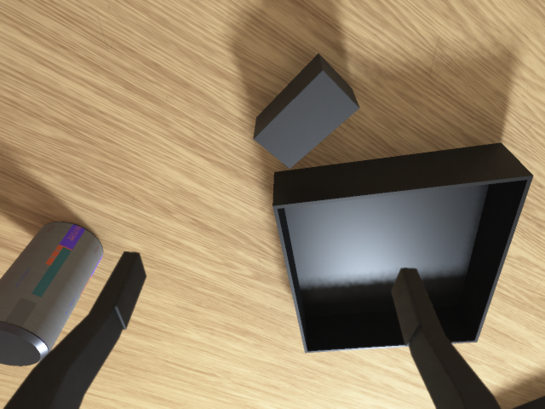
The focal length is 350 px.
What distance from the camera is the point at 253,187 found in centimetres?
33.0

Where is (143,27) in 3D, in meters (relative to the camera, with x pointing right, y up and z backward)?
(-0.090, 0.124, -0.247)

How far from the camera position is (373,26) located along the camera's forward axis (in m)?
0.243

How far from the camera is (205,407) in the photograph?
0.635 meters

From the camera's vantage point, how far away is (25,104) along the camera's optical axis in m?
0.285

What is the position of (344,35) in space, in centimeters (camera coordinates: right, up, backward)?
(5.0, 11.8, -24.7)

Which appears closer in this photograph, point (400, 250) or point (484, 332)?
point (400, 250)

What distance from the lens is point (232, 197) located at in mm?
338

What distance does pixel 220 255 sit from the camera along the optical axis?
388 millimetres

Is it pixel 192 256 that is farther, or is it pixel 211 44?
pixel 192 256

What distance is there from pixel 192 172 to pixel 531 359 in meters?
0.538

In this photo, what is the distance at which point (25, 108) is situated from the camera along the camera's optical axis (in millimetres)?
287

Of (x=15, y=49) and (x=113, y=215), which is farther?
(x=113, y=215)

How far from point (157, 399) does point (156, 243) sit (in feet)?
1.282

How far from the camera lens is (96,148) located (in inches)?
12.16

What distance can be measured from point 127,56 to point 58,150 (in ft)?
0.374

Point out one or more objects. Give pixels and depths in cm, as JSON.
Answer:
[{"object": "tray", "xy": [395, 235], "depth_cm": 35.8}, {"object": "can", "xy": [44, 290], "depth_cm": 30.2}, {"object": "block", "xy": [305, 112], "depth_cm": 24.3}]

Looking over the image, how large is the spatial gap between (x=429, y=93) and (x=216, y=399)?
1.918 ft
